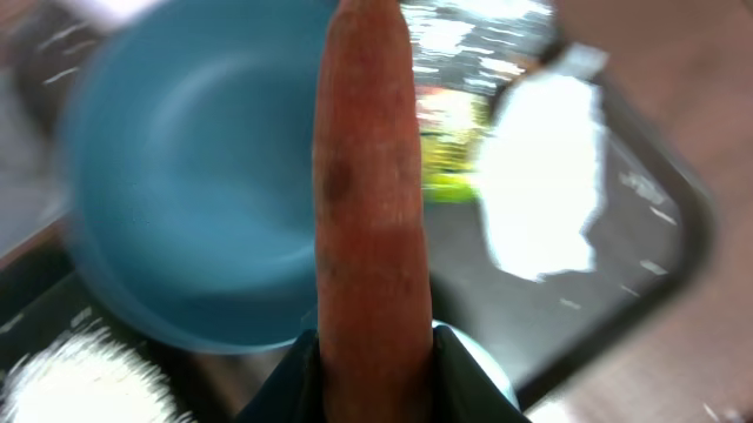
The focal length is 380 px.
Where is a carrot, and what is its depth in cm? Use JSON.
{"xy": [372, 272], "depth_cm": 7.4}
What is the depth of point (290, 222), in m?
0.250
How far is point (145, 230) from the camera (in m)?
0.245
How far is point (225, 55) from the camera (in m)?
0.248
